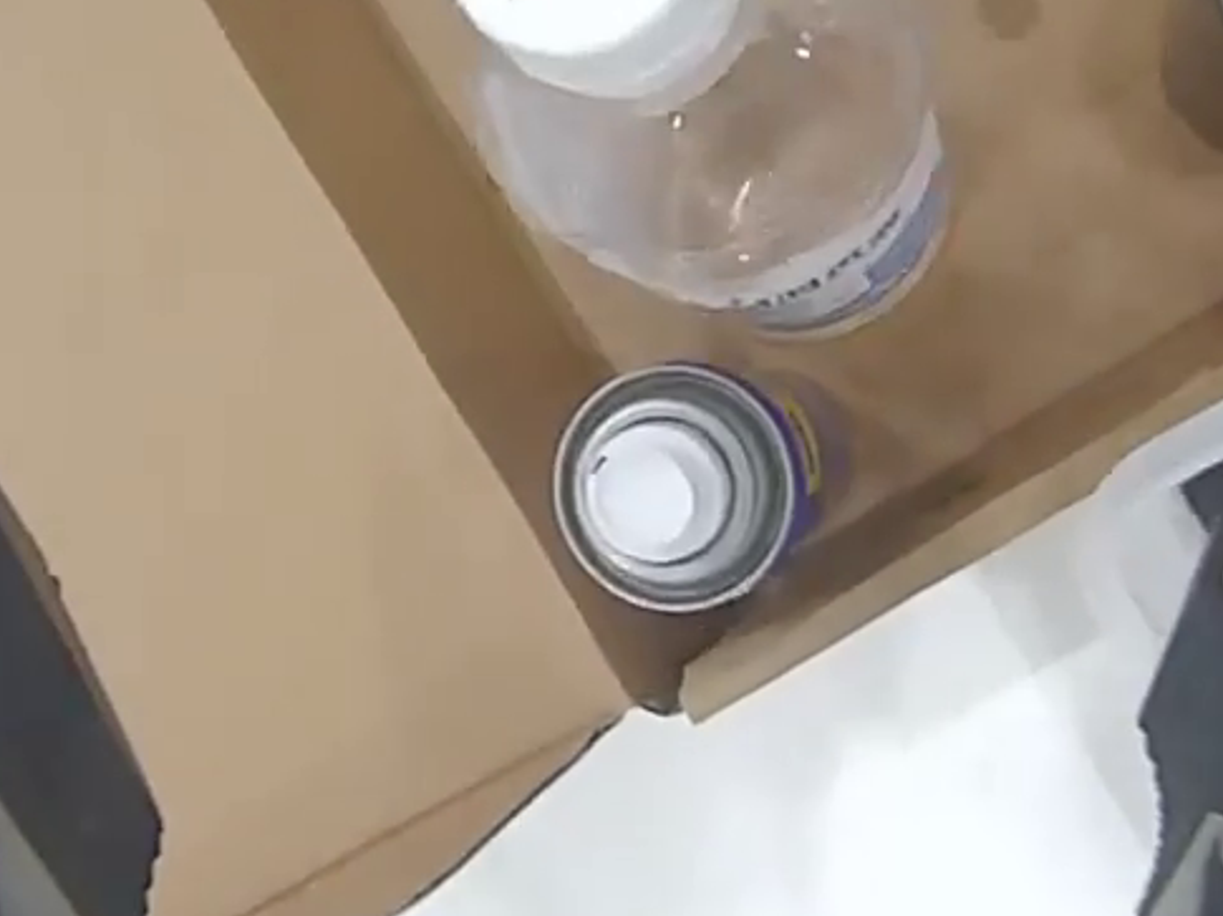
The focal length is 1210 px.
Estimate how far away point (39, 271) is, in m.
0.316
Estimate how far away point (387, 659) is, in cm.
27.4
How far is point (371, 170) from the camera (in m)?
0.282
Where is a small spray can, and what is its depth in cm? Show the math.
Position in the image: (689, 480)
Endpoints: (662, 609), (724, 372)
Span in pixels = √((724 - 662)² + (609 - 372)²) = 245 px
Real span ≈ 4.2 cm
Distance from the camera = focal length × real span / span in pixels = 1210 × 4.2 / 245 = 20.7 cm
